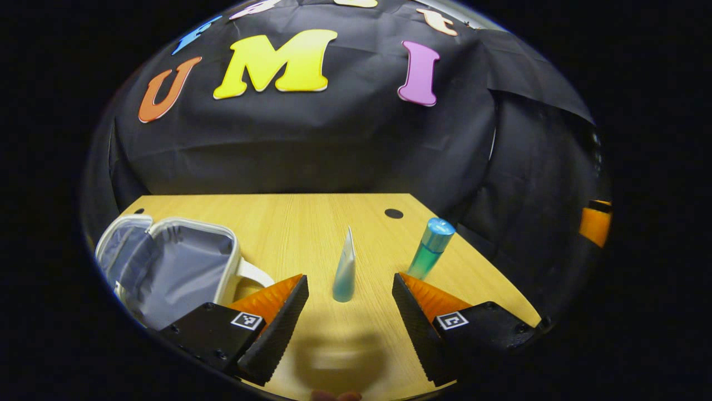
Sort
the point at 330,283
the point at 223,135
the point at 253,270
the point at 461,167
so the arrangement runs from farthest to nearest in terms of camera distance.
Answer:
the point at 461,167 > the point at 223,135 > the point at 330,283 > the point at 253,270

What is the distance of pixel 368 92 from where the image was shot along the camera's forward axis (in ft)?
1.37

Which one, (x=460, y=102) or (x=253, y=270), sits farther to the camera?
(x=460, y=102)

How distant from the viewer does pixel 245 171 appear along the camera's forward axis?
0.44m

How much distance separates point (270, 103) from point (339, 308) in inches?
20.95

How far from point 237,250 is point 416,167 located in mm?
577

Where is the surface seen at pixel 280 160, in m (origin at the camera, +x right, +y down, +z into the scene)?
(-0.211, -0.137, 0.455)

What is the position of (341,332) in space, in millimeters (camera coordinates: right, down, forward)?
(-17, 187, 171)

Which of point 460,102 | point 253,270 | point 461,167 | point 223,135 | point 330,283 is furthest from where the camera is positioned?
point 461,167

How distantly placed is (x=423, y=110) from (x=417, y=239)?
1.501 ft

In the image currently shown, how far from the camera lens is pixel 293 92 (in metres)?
0.37

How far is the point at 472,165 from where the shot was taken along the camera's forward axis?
0.63 m

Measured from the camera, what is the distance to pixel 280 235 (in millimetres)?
341

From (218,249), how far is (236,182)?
0.950ft

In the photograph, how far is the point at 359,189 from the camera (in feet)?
1.88

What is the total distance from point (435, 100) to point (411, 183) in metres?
0.35

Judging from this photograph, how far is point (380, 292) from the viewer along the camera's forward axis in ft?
0.81

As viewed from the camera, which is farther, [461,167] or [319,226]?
[461,167]

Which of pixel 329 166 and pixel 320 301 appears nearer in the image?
pixel 320 301

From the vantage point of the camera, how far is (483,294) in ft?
0.73

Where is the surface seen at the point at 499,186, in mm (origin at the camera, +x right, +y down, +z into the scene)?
(590, -79, 553)

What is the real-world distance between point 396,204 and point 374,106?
0.35 meters

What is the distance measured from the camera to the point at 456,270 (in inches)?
11.36
